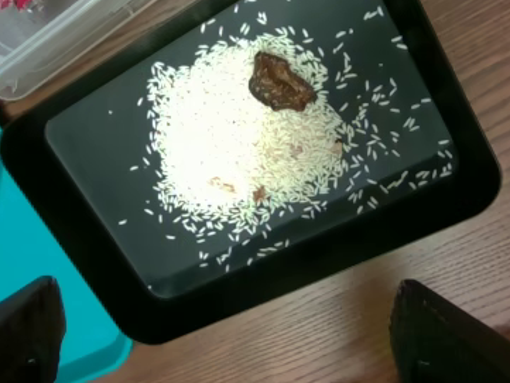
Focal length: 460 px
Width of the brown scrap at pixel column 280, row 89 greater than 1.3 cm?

yes

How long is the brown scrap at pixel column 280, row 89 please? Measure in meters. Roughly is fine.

0.04 m.

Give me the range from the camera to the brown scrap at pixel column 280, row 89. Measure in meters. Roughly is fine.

0.27 m.

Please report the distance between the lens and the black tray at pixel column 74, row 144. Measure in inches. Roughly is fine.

Around 13 in.

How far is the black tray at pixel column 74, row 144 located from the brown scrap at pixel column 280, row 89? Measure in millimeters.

About 161 mm.

